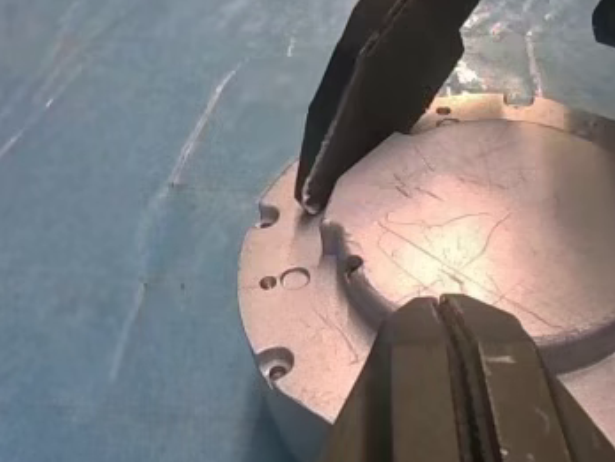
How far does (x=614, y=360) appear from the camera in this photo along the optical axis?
10.1cm

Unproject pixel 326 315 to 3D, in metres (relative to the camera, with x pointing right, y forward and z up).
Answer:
(0.004, 0.117, -0.015)

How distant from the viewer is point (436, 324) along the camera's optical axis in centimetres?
9.4

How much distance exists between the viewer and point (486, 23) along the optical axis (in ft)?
0.862

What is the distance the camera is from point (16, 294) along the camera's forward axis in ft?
0.589

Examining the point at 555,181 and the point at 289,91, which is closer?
the point at 555,181

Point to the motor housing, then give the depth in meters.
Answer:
[303,413], 0.107 meters

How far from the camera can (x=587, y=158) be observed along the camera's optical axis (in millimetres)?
125

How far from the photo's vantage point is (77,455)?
0.144m

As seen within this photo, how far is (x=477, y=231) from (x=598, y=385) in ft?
0.107

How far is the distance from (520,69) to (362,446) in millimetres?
200

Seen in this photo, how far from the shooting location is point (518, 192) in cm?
12.2

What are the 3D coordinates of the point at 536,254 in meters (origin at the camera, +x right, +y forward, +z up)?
(0.038, 0.112, -0.004)

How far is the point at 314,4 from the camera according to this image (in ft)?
0.931

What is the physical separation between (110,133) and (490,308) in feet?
0.553

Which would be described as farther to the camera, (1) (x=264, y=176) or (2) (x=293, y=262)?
(1) (x=264, y=176)

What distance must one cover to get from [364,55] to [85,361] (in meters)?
0.093
